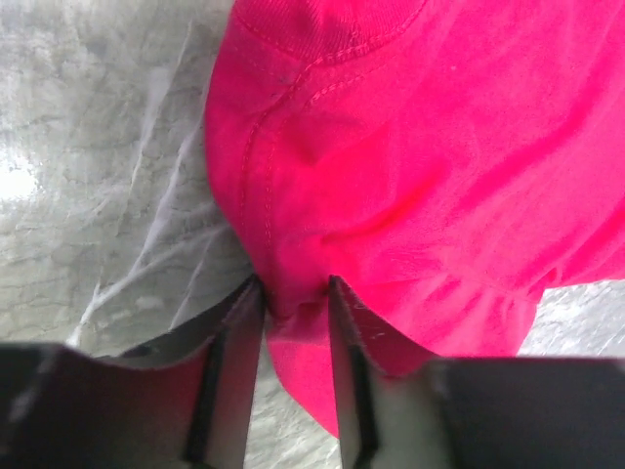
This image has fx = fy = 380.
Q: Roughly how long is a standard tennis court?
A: About 24 metres
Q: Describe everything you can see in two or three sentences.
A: A bright pinkish-red piece of fabric with stitched seams, probably a garment, lies loosely wrinkled on a grey surface. The surface has pale streaks and a bright glare at the left. The dark jaws of my gripper reach in from the bottom, right by the fabric's edge.
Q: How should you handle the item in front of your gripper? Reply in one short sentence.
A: Pinch a fold of the fabric firmly and lift it slowly so it doesn't slip or snag.
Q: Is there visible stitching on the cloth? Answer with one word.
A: Yes
Q: From where the camera sits, does pixel (x=286, y=413) lie nearer than pixel (x=426, y=100)?
A: No.
Q: Distance of the crimson-pink t-shirt at (x=410, y=147) from the lens, in cm? Number only.
A: 15.5
